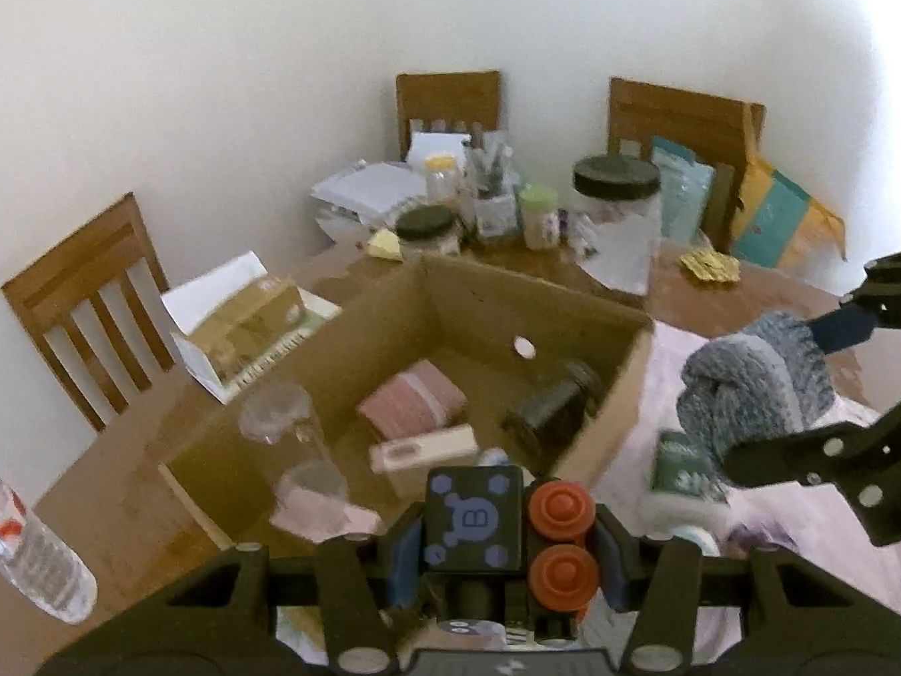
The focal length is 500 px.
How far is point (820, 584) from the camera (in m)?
0.071
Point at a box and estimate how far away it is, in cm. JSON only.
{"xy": [583, 321], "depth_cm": 38.0}
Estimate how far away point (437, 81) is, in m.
1.238
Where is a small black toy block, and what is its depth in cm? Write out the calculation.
Pixel: (473, 518)
Edge pixels: (424, 520), (524, 520)
Size in pixels = 524 - 424 = 100 px
Physical size ≈ 2.9 cm
Distance = focal length · physical size / size in pixels = 500 · 2.9 / 100 = 14.5 cm
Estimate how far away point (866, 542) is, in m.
0.300
